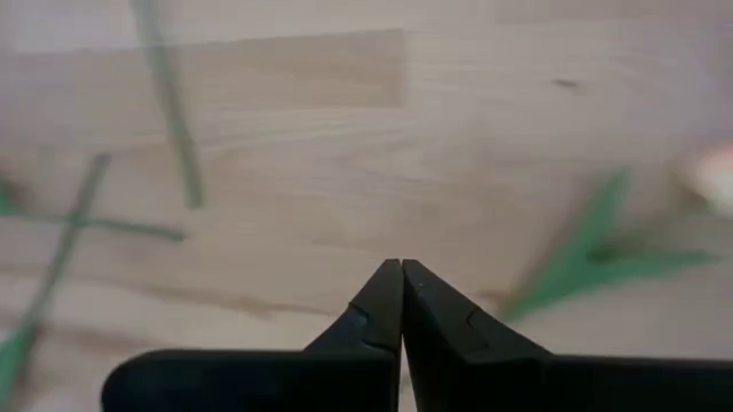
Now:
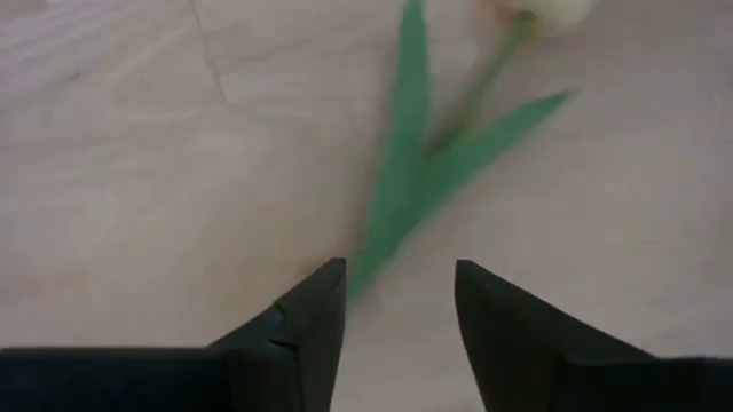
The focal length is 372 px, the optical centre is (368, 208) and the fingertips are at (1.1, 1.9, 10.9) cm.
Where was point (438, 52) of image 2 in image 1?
[633, 200]
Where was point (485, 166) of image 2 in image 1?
[632, 278]
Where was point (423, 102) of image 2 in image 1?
[604, 226]
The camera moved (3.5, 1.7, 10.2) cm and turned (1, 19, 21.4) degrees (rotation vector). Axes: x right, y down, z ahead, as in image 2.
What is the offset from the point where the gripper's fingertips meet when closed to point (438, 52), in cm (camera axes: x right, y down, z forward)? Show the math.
Same point in image 1: (633, 200)
Lens distortion: small
With the camera's turn undone = (633, 200) rotated by (-1, -19, -21.4) degrees = (464, 146)
Parallax in y = 146 - 52 = 94 px
Pixels from centre = 146 - 208 = -62 px
Depth = (focal length × move down - pixels from centre × move ahead) / parallax = (372 × 1.7 - (-62) × 10.2) / 94 = (632.4 - (-632.4)) / 94 = 1264.8 / 94 = 13.5 cm
Right of the camera = (x - centre x) × depth / focal length = (438 - 368) × 13.5 / 372 = 2.5 cm
Down from the camera = (y - centre y) × depth / focal length = (52 - 208) × 13.5 / 372 = -5.7 cm
From the fingertips = (right, down, depth) - fingertips = (2.5, -5.7, 13.5) - (1.1, 1.9, 10.9) = (1.4, -7.6, 2.6) cm
Between the fingers? no
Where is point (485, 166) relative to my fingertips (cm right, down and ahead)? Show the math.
Same point in image 1: (632, 278)
Lens distortion: small
With the camera's turn undone = (632, 278) rotated by (-1, -19, -21.4) degrees = (486, 208)
Parallax in y = 208 - 166 = 42 px
Pixels from centre = 208 - 208 = 0 px
Depth = (focal length × move down - pixels from centre × move ahead) / parallax = (372 × 1.7 - 0 × 10.2) / 42 = (632.4 - 0) / 42 = 632.4 / 42 = 15.1 cm
Right of the camera = (x - centre x) × depth / focal length = (485 - 368) × 15.1 / 372 = 4.7 cm
Down from the camera = (y - centre y) × depth / focal length = (166 - 208) × 15.1 / 372 = -1.7 cm
From the fingertips = (right, down, depth) - fingertips = (4.7, -1.7, 15.1) - (1.1, 1.9, 10.9) = (3.6, -3.6, 4.2) cm
Between the fingers? no
